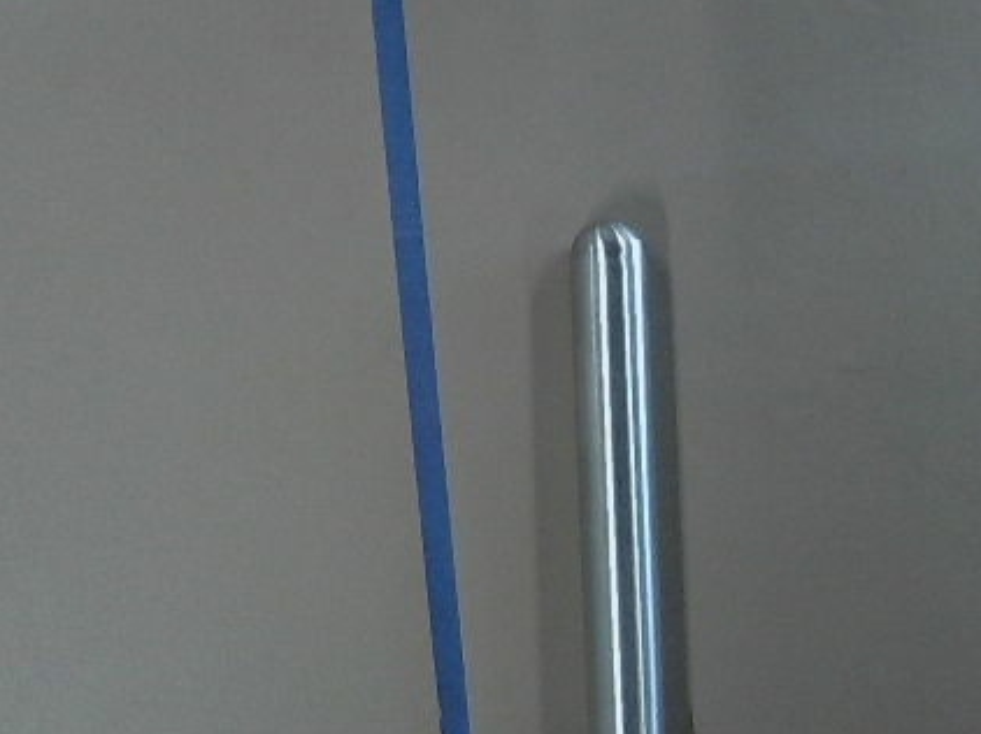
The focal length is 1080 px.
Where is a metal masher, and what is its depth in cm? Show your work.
Location: (621, 551)
Opposite edges: (585, 551), (664, 549)
Size in pixels = √((664 - 585)² + (551 - 549)²) = 79 px
True size ≈ 2.6 cm
Distance = focal length · true size / size in pixels = 1080 · 2.6 / 79 = 35.5 cm
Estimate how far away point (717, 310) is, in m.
0.359
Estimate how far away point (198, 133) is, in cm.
34.4
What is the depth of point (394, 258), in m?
0.351
